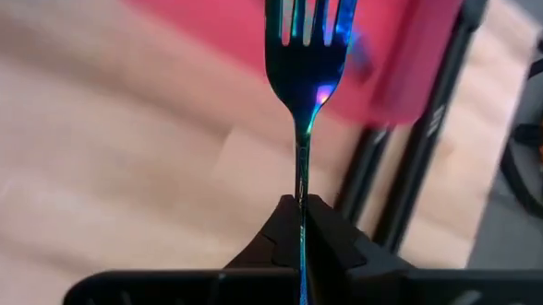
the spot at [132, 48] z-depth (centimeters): 22.8
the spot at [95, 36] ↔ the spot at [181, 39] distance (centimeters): 6.1
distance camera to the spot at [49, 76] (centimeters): 21.3
